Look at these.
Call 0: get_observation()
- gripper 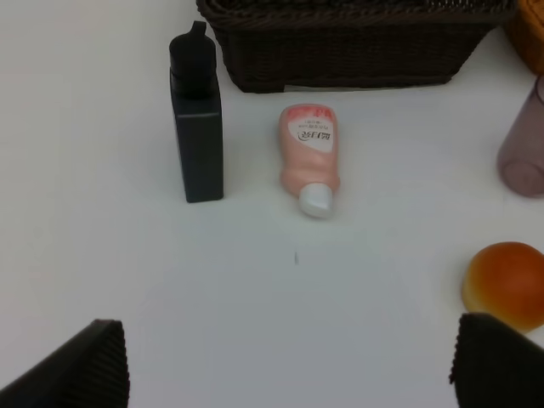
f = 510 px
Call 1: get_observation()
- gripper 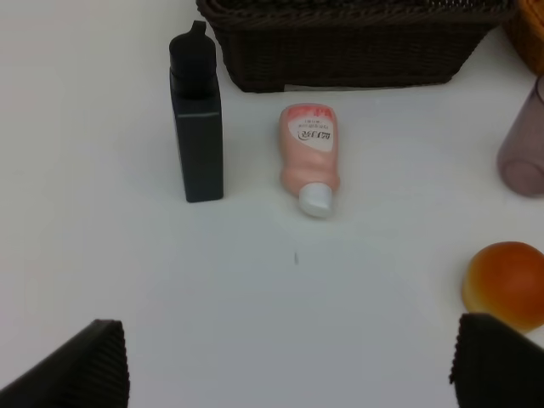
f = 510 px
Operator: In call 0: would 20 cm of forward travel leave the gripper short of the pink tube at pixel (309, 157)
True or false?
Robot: True.
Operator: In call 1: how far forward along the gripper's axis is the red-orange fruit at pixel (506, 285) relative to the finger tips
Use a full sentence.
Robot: The forward distance from the fingertips along the approach axis to the red-orange fruit at pixel (506, 285) is 20.9 cm.
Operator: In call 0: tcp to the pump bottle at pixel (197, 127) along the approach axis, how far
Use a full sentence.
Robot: Projected onto the approach axis, the distance from the fingertips to the pump bottle at pixel (197, 127) comes to 26.6 cm.
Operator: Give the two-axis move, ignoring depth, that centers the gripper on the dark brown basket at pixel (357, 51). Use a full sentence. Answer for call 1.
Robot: To point right at the dark brown basket at pixel (357, 51), I need to shift 7.6 cm to the right and 1.9 cm up.
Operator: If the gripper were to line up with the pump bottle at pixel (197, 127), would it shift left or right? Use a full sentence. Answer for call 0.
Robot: To reach the pump bottle at pixel (197, 127), the hand has to go left.
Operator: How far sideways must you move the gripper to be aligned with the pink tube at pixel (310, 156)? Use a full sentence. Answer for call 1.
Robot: Taken left-right from the claw, the pink tube at pixel (310, 156) is located 2.8 cm to the right.
